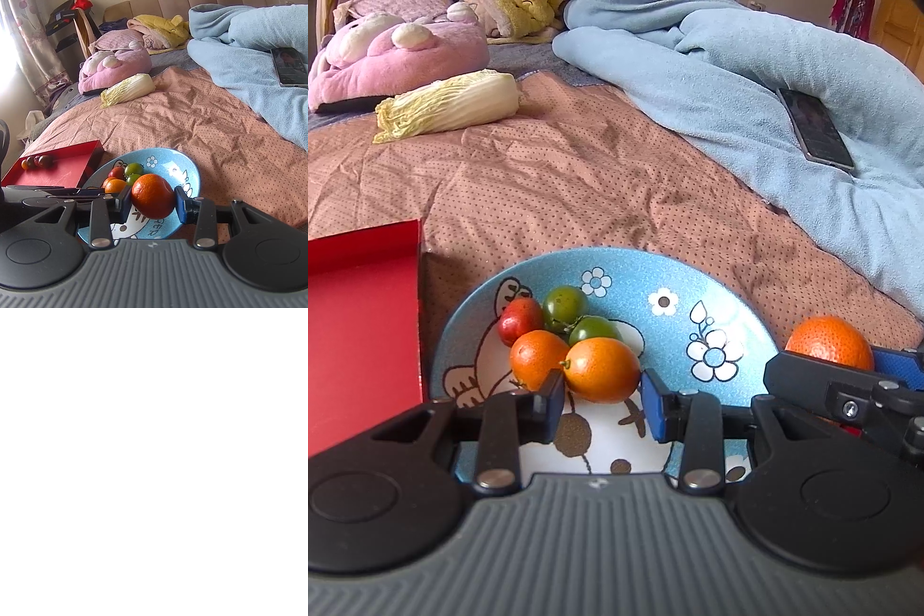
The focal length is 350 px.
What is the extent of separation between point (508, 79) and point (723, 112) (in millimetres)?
283

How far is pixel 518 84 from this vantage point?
1.632 ft

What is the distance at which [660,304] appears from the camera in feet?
0.839

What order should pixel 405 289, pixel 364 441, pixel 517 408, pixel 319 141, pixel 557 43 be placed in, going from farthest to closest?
1. pixel 557 43
2. pixel 319 141
3. pixel 405 289
4. pixel 517 408
5. pixel 364 441

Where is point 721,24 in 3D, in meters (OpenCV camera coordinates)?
(0.173, -0.441, 0.402)

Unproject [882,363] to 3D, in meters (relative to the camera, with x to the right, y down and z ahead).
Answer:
(0.114, 0.025, 0.118)

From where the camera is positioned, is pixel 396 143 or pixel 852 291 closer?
pixel 852 291

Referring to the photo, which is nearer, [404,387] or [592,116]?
[404,387]

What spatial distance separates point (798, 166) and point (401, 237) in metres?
0.403

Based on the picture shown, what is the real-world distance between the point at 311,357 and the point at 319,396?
34mm

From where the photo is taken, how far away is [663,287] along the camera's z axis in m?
0.257

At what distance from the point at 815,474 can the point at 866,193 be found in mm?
419

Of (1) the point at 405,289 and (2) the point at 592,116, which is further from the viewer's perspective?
(2) the point at 592,116

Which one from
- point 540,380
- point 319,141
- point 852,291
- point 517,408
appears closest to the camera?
point 517,408

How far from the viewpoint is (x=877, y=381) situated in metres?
0.085

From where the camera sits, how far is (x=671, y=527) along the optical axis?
49 millimetres

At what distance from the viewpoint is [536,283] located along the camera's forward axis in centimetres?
24.4

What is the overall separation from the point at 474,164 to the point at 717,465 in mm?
364

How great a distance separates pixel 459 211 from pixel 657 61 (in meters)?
0.359

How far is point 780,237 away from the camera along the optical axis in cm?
32.9

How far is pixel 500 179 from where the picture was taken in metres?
0.319

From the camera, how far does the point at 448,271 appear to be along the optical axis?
0.251m

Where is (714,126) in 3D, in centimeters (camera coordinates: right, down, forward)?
(12.7, -22.7, 39.1)
